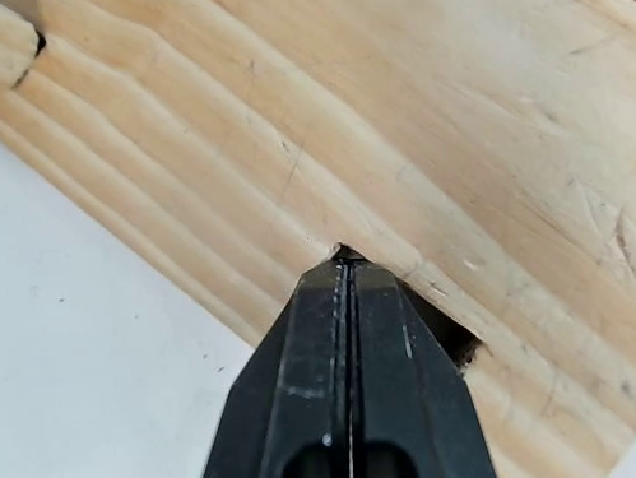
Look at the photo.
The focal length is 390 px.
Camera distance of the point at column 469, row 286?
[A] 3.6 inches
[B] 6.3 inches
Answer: A
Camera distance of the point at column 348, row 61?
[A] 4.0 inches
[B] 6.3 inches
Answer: A
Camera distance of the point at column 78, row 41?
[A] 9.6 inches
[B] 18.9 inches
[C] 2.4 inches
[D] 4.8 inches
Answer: D
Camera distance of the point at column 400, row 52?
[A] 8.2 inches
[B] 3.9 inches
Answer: B
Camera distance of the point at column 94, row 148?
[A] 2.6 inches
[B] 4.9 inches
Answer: B
